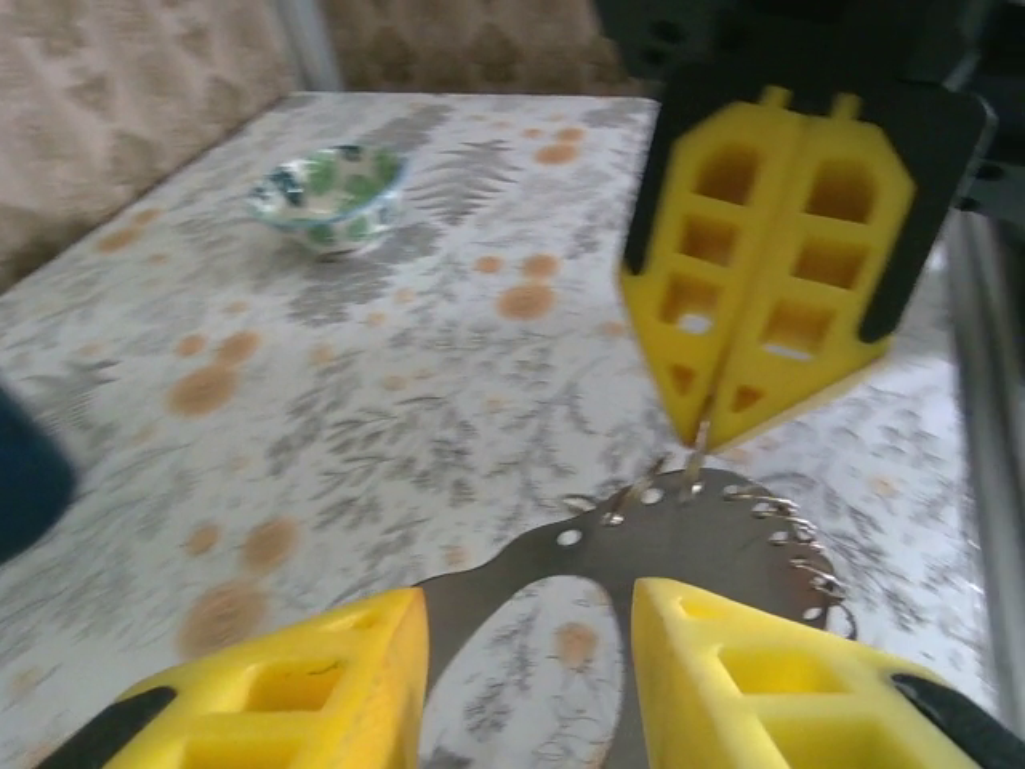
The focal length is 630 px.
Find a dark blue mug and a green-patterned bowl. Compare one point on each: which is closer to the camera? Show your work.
Dark blue mug: at (37, 473), depth: about 32.7 cm
Green-patterned bowl: at (332, 199), depth: about 52.3 cm
Comparison: 32.7 < 52.3
Closer: dark blue mug
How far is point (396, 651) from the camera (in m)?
0.077
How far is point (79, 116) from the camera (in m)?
0.573
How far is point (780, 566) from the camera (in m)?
0.138
